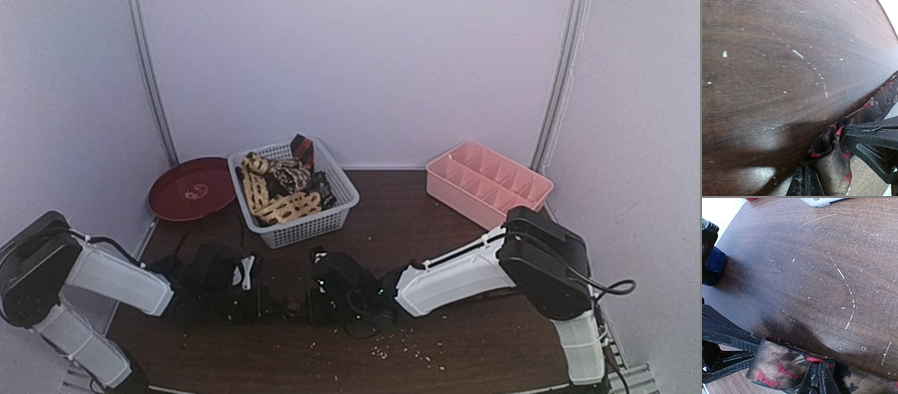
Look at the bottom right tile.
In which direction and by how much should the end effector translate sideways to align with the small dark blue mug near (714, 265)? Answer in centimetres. left by 19.8
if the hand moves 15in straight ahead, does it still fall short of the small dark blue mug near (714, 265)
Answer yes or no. no
